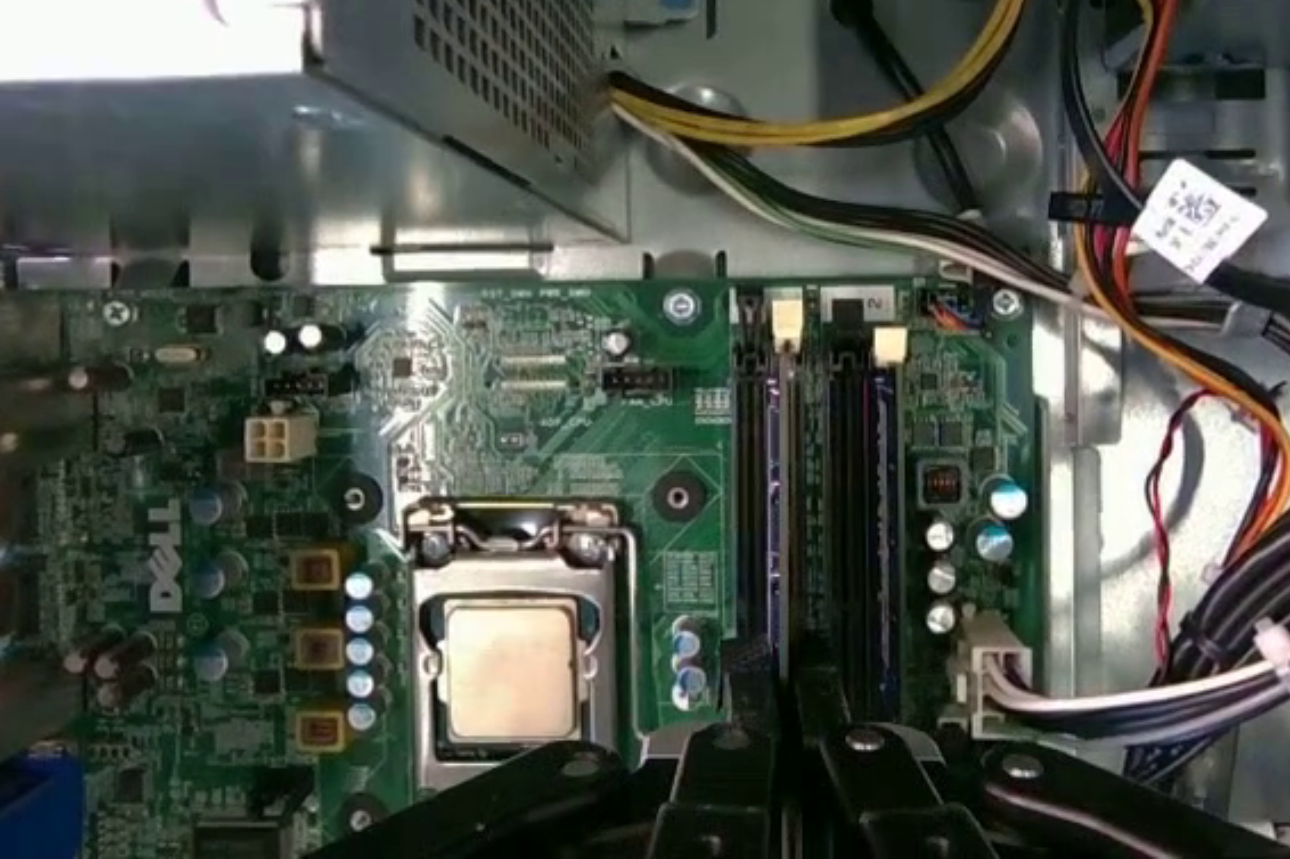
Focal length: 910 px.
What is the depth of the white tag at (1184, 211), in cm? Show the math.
True span ≈ 1.3 cm
Edge pixels: (1154, 190), (1235, 249)
Span in pixels = √((1235 - 1154)² + (249 - 190)²) = 100 px
Depth = focal length × true span / span in pixels = 910 × 1.3 / 100 = 11.8 cm
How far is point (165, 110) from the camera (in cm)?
7.5
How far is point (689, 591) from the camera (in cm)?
20.4
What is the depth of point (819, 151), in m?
0.211
